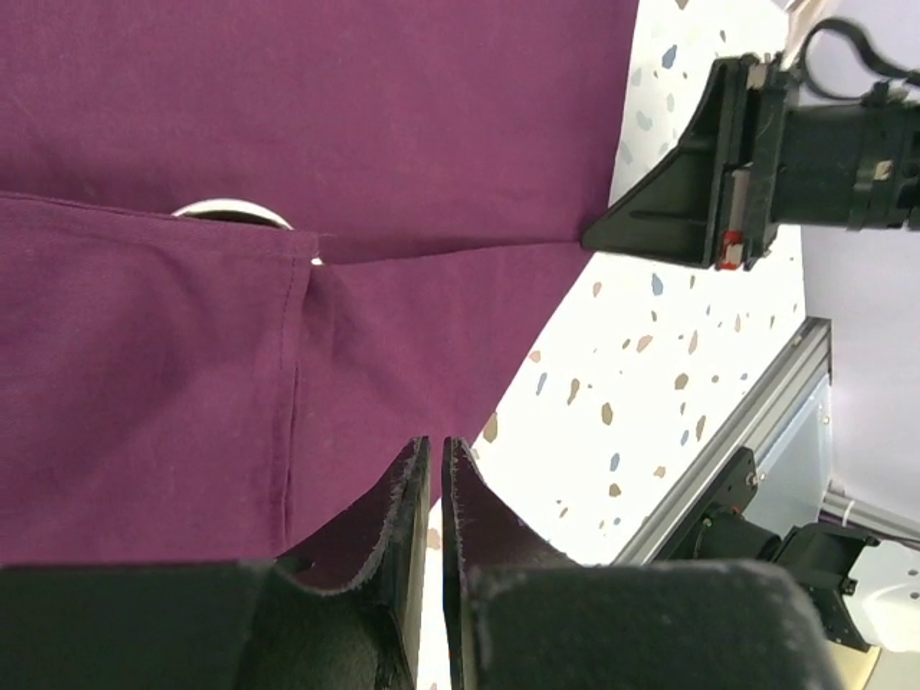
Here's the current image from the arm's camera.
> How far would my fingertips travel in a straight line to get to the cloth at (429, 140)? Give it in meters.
0.173 meters
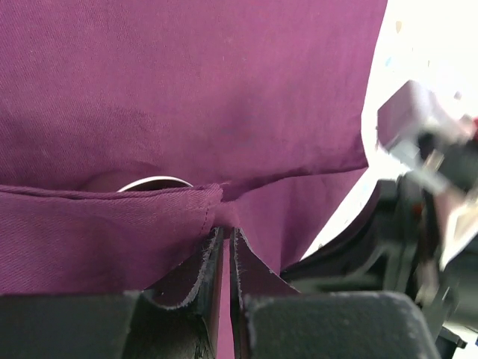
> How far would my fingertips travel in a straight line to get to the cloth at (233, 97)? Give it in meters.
0.090 meters
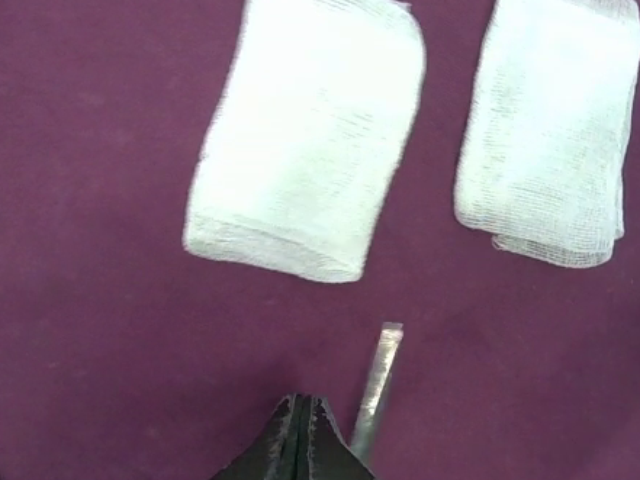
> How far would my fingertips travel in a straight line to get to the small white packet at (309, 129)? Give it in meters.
0.071 meters
